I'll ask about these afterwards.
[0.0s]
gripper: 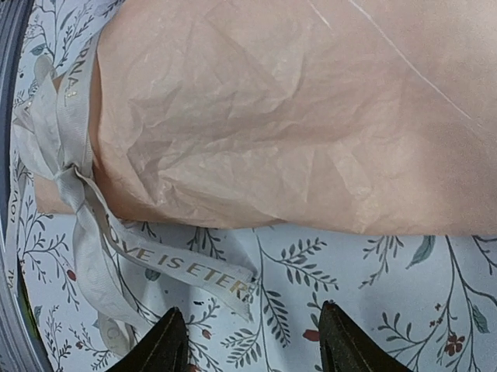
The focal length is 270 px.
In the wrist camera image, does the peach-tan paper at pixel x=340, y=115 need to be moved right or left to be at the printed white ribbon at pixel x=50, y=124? Left
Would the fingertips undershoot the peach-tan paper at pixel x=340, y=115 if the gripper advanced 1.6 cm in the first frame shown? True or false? True
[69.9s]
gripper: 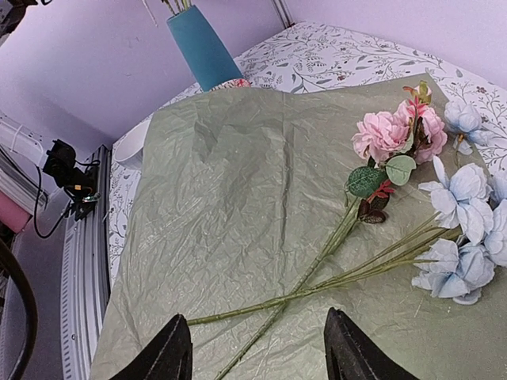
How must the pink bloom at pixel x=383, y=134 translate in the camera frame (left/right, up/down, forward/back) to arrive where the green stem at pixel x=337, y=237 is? Left: 5.1 cm, down: 10.8 cm, forward: 0.7 cm
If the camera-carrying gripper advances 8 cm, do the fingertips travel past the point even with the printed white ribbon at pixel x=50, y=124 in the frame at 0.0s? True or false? True
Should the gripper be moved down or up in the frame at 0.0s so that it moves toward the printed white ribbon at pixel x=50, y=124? Up
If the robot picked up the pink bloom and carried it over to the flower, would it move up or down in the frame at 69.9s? Down
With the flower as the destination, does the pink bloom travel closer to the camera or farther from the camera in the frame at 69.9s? Closer
